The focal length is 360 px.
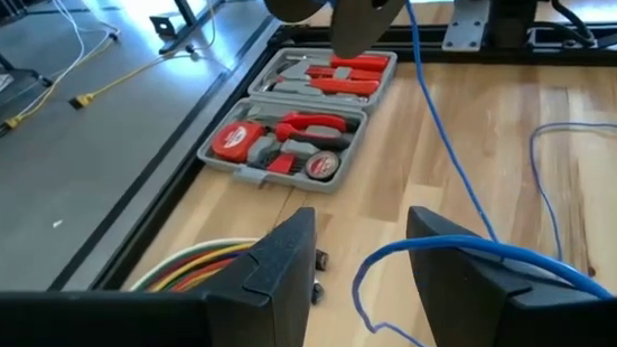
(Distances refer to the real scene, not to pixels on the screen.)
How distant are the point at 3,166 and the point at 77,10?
225.0 centimetres

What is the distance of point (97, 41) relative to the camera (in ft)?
10.04

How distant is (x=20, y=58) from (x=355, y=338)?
3.98 m

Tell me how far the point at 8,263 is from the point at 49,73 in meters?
1.85

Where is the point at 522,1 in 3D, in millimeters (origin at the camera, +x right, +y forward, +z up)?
(262, 424, 211)

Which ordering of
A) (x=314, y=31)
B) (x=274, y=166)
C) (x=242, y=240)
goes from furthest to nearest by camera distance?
(x=314, y=31) → (x=274, y=166) → (x=242, y=240)

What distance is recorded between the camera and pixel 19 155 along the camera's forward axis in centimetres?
219.8

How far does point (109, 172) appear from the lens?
1.88 metres

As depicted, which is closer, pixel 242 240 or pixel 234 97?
pixel 242 240

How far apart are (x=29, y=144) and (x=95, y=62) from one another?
89.0cm

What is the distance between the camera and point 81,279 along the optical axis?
147.2cm

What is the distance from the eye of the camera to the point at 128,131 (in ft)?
6.84

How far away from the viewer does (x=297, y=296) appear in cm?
7.6

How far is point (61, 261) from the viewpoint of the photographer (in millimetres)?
1563

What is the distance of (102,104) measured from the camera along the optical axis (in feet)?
7.74

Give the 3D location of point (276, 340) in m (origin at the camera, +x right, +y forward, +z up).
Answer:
(-0.005, 0.061, -0.028)

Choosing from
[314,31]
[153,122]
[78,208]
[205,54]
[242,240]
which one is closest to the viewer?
[242,240]

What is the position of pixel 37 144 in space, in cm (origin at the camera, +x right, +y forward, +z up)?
(-163.2, 222.7, 17.4)

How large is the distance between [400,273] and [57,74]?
3302 mm

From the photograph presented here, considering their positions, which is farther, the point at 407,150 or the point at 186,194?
the point at 186,194

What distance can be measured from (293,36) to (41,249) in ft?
5.37

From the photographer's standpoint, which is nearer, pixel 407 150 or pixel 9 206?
pixel 407 150

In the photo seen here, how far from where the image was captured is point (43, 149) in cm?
217.6
